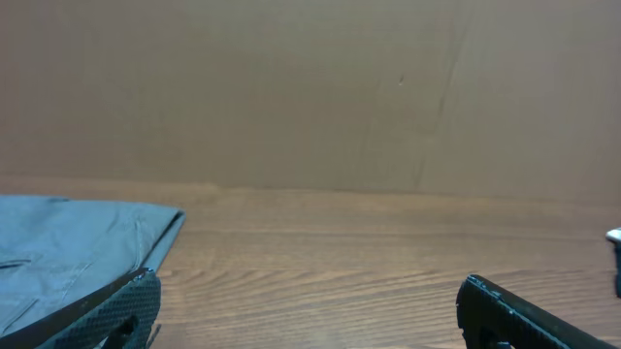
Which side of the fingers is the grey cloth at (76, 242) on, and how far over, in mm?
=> Left by 276 millimetres.
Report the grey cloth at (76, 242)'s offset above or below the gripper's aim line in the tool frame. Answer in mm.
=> Down by 159 millimetres.
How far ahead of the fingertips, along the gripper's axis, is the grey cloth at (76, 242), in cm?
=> 22.1 centimetres.
